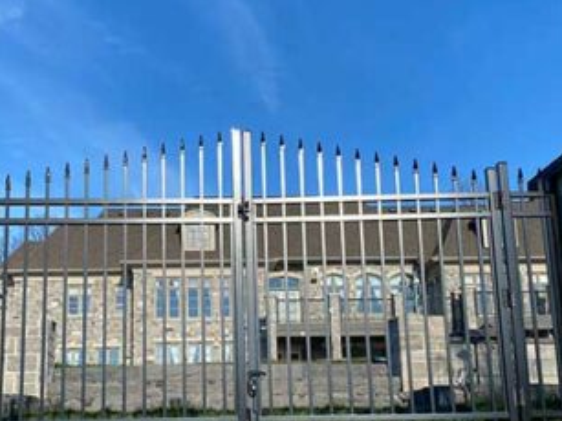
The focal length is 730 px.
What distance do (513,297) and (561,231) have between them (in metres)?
0.72

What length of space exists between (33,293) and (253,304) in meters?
15.0

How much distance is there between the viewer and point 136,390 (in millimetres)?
10394

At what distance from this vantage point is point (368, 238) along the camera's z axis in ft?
68.9

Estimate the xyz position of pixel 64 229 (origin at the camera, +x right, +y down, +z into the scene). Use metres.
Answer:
(-1.69, 0.15, 5.56)

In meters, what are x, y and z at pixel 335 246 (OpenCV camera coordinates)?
(1.78, 1.21, 24.16)

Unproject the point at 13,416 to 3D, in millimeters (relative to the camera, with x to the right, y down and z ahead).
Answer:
(-2466, 1895, 6389)

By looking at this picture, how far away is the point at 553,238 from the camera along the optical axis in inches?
229

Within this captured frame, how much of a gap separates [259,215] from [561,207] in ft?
7.67

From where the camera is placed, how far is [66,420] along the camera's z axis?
4.99m

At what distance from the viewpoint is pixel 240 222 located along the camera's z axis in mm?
5392

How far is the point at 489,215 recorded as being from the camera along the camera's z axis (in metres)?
5.57

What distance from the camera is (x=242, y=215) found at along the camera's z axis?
543cm

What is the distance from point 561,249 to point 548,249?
3.9 inches

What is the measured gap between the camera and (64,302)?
552 centimetres

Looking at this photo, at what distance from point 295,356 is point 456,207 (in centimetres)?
2057

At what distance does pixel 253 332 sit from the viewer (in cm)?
521

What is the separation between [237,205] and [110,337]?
1667 centimetres
